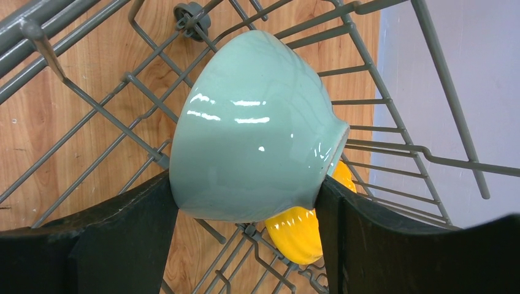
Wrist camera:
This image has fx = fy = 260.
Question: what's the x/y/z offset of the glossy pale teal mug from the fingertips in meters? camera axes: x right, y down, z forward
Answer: (0.007, -0.022, -0.043)

